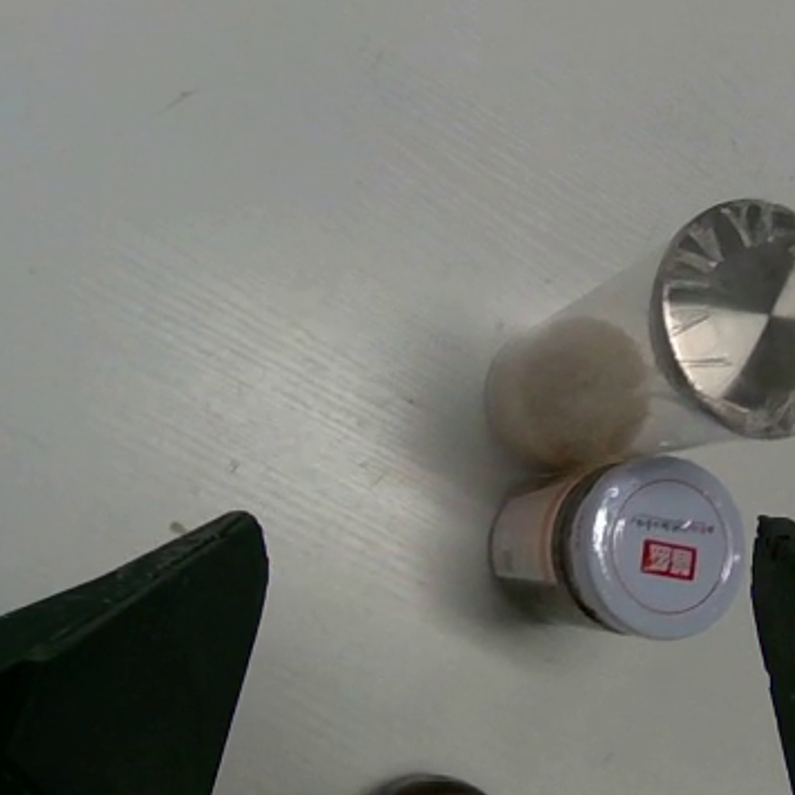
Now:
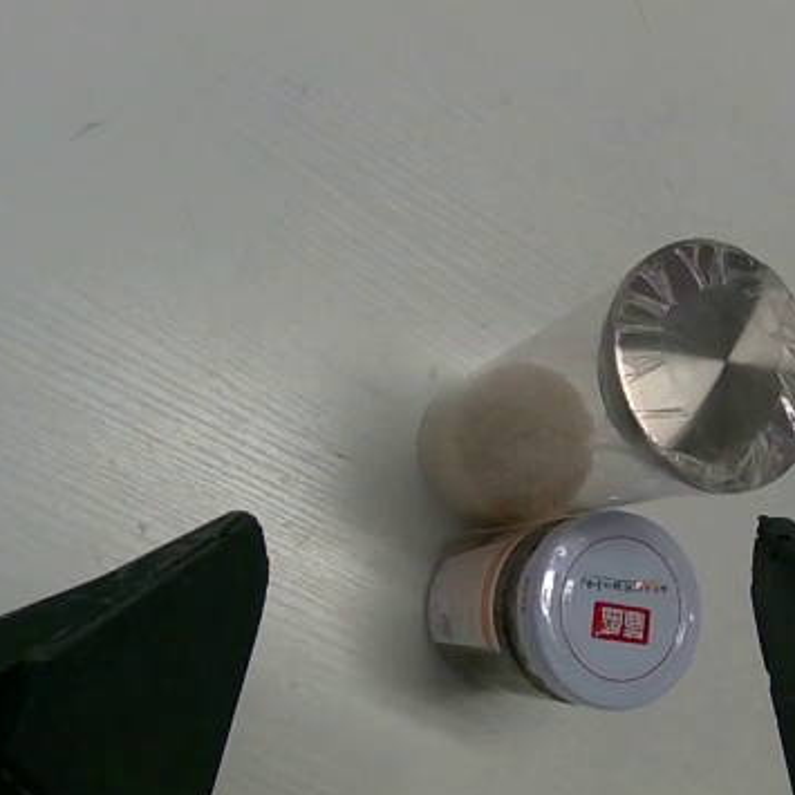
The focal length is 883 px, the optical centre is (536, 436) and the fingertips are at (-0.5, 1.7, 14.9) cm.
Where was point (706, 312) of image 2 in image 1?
[752, 268]
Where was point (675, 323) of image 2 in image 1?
[721, 279]
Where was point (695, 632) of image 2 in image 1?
[739, 569]
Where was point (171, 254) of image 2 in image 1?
[257, 213]
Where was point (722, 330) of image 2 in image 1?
[766, 285]
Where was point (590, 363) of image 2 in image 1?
[641, 317]
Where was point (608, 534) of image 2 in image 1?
[658, 477]
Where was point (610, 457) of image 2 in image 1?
[660, 405]
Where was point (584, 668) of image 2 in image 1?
[634, 601]
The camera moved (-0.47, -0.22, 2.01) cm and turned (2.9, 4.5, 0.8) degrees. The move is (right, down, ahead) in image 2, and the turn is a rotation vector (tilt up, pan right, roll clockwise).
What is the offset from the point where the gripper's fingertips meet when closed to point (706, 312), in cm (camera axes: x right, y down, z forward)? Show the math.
In image 1: (752, 268)
Lens distortion: small
Without the rotation = (752, 268) rotated by (-2.9, -4.5, -0.8) degrees = (676, 314)
Shift in x = 676 - 706 = -30 px
Pixels from centre = 676 - 536 = 140 px
Depth = (focal length * move right - pixels from centre * move ahead) / shift = (883 * (-0.47) - 140 * 2.01) / (-30) = (-415.01 - 281.4) / (-30) = -696.41 / (-30) = 23.2 cm
Right of the camera = (x - centre x) * depth / focal length = (706 - 536) * 23.2 / 883 = 4.5 cm
Down from the camera = (y - centre y) * depth / focal length = (312 - 436) * 23.2 / 883 = -3.3 cm
Offset = (right, down, depth) - fingertips = (4.5, -3.3, 23.2) - (-0.5, 1.7, 14.9) = (5.0, -5.0, 8.3) cm
Between the fingers? no
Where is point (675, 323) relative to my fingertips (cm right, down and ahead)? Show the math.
In image 1: (721, 279)
Lens distortion: small
Without the rotation = (721, 279) rotated by (-2.9, -4.5, -0.8) degrees = (647, 324)
Shift in x = 647 - 675 = -28 px
Pixels from centre = 647 - 536 = 111 px
Depth = (focal length * move right - pixels from centre * move ahead) / shift = (883 * (-0.47) - 111 * 2.01) / (-28) = (-415.01 - 223.11) / (-28) = -638.12 / (-28) = 22.8 cm
Right of the camera = (x - centre x) * depth / focal length = (675 - 536) * 22.8 / 883 = 3.6 cm
Down from the camera = (y - centre y) * depth / focal length = (323 - 436) * 22.8 / 883 = -2.9 cm
Offset = (right, down, depth) - fingertips = (3.6, -2.9, 22.8) - (-0.5, 1.7, 14.9) = (4.1, -4.6, 7.9) cm
Between the fingers? no
